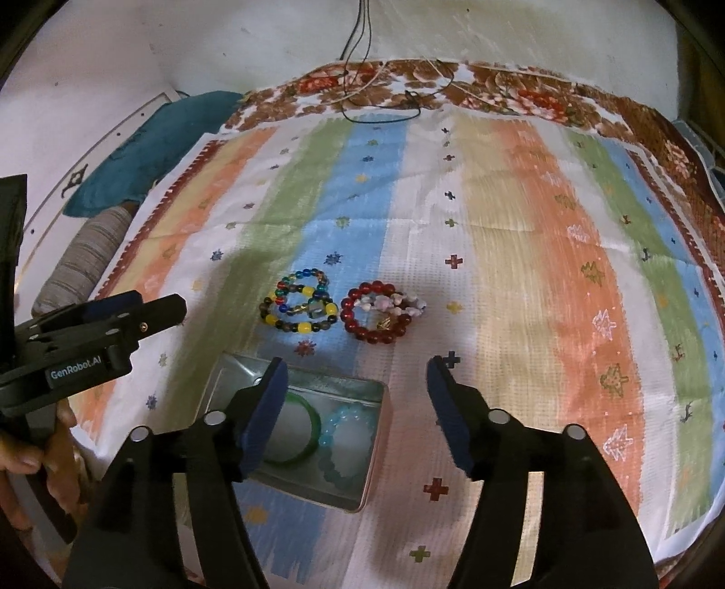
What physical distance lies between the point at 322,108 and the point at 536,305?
0.71 meters

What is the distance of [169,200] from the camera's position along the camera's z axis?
1.755ft

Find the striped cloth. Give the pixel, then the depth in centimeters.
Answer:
(520, 253), 28.8 centimeters

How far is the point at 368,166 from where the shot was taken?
43.6 centimetres

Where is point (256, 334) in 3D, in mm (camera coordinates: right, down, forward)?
(-115, 42, 290)

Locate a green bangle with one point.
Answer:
[301, 430]

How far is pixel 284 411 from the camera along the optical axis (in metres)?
0.24

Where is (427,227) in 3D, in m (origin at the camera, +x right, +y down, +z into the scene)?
(0.081, -0.085, 0.332)

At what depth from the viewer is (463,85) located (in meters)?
0.57

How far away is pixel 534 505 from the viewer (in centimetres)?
14.8

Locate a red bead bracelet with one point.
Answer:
(378, 312)

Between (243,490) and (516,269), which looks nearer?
(243,490)

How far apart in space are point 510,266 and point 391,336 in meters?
0.16

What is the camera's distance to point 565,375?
0.680 ft

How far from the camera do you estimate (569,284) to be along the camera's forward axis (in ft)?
0.84

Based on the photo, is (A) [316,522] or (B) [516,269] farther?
(B) [516,269]

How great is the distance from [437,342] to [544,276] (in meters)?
0.15

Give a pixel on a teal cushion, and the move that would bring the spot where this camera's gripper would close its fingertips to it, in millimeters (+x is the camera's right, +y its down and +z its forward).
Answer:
(150,150), offset (-619, -463, 424)

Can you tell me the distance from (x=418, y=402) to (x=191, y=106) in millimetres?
1064

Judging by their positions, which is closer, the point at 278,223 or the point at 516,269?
the point at 516,269

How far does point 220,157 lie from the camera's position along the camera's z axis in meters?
0.60

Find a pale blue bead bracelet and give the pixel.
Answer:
[346, 423]
